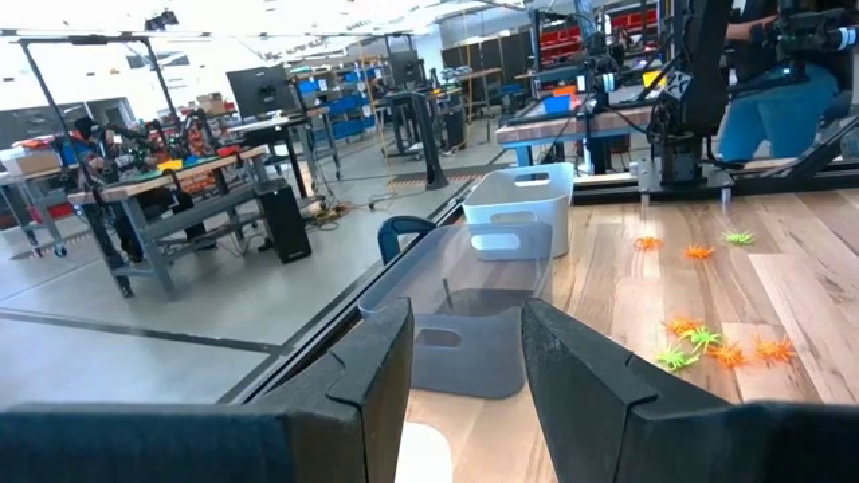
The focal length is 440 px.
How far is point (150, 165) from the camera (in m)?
3.10
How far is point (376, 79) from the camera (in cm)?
509.6
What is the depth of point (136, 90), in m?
3.62
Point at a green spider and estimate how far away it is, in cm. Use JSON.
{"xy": [673, 357], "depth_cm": 34.9}
